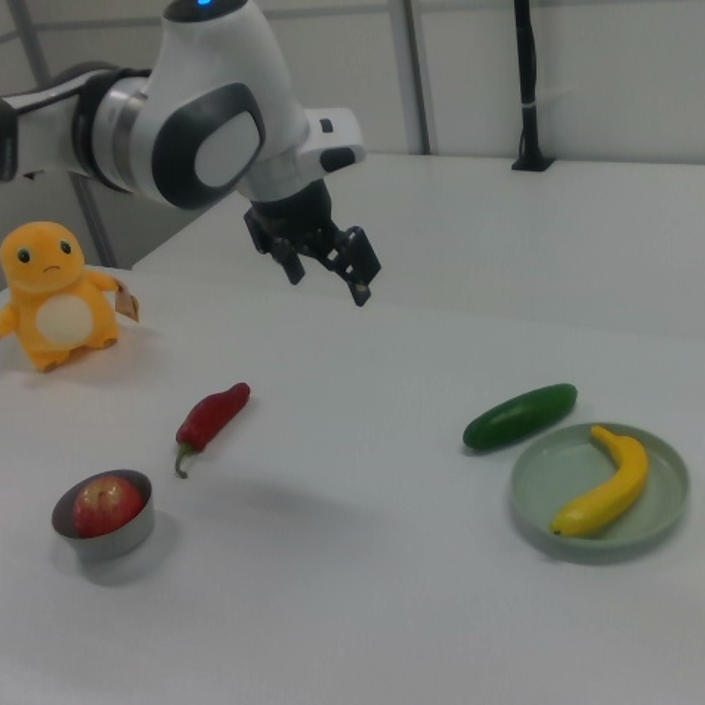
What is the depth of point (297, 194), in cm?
84.8
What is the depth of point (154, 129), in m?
0.694
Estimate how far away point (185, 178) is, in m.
0.709
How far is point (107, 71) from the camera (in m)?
0.763
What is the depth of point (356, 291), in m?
0.944
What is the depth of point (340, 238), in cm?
88.4
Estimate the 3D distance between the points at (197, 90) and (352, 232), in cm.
22.6
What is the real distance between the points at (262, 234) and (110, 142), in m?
0.256
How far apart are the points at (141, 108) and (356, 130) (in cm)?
20.6
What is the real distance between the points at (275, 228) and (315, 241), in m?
0.048
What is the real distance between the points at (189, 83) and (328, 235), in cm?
23.1
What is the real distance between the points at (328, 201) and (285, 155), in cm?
9.4
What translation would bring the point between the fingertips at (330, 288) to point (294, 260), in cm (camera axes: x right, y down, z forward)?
-4.0, -3.1, 0.5
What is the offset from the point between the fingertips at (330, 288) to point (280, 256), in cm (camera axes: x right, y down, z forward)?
-5.2, -3.3, -2.3
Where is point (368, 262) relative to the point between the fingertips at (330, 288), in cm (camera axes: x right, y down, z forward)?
4.5, -2.2, -7.3
